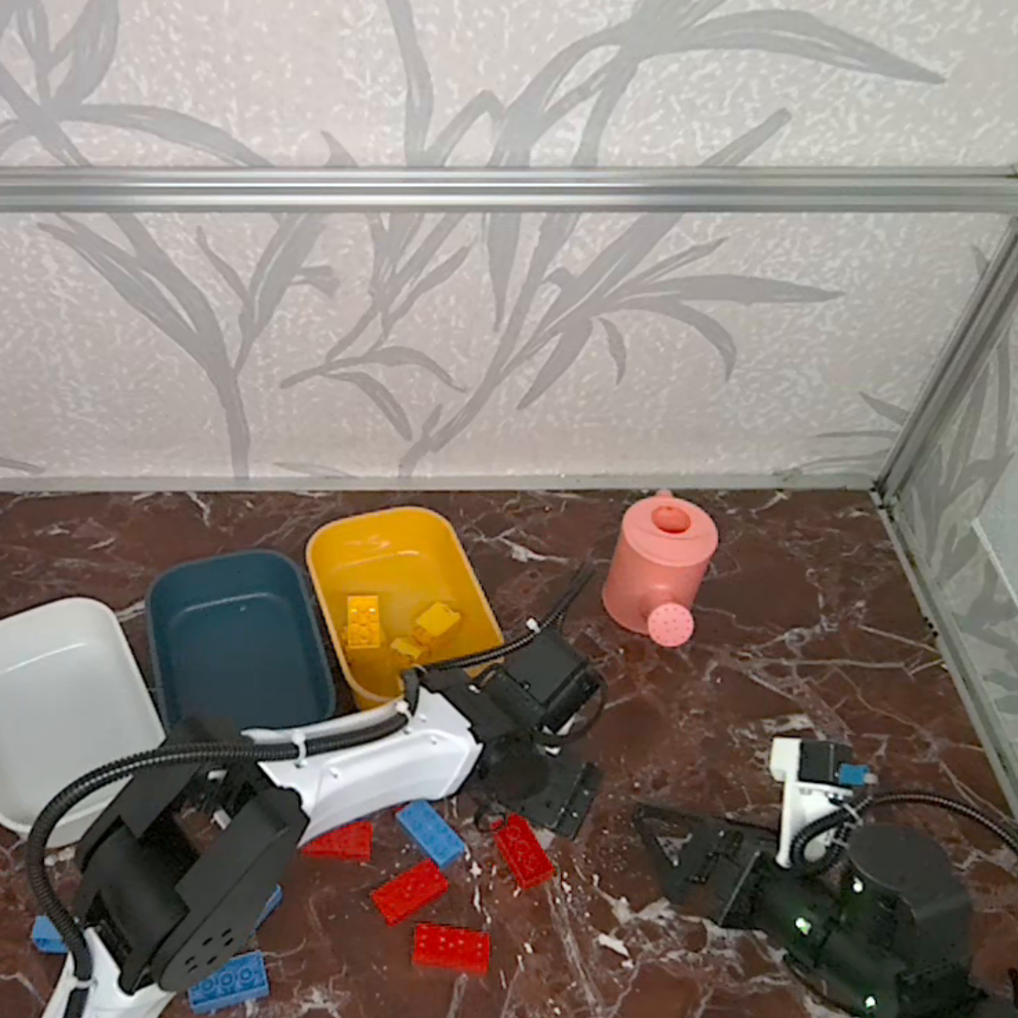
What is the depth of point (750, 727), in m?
1.020
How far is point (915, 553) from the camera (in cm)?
122.2
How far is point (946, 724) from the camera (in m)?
1.031
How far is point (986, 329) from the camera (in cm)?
106.6
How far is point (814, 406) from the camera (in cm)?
119.9
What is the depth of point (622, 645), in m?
1.083
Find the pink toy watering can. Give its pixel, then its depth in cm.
(665, 539), 102.2 cm
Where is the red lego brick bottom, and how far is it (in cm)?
(456, 949), 85.9 cm
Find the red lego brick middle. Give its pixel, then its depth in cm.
(424, 884), 89.6 cm
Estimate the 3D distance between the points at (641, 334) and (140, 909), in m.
0.843
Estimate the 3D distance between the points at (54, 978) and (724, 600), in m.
0.776
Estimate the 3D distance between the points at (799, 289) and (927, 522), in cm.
35.4
